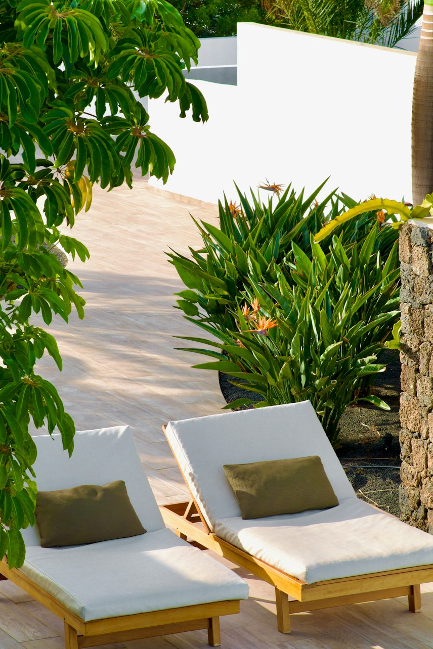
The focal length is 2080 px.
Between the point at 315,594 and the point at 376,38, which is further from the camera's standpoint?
the point at 376,38

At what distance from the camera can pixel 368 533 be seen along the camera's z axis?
931cm

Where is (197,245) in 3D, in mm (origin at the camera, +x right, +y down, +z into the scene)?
(-217, -906, 23745)

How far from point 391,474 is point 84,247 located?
5.60m

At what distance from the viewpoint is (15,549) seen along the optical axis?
632cm

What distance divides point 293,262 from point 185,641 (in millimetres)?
7410

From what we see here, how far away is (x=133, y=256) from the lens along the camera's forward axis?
76.6 ft

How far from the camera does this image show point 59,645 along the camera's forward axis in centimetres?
871

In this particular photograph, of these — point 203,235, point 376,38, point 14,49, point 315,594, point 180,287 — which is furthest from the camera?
point 376,38

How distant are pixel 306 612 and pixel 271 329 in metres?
3.94

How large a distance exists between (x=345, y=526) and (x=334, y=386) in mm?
3203

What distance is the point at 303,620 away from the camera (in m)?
9.24

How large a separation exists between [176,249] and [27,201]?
58.4ft

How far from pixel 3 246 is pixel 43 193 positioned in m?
0.64

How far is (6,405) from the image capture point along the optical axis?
5.99 m

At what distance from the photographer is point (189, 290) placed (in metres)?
16.2

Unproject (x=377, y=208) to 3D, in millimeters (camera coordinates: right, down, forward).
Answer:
(822, -594, 10622)

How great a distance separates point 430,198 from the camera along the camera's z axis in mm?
10490

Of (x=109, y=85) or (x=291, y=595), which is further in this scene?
(x=291, y=595)

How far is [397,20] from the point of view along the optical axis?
31179 millimetres

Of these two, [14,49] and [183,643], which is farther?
[183,643]

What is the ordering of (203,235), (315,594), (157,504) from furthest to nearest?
(203,235)
(157,504)
(315,594)

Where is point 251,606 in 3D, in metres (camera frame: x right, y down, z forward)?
(0.16, 1.29, 9.49)
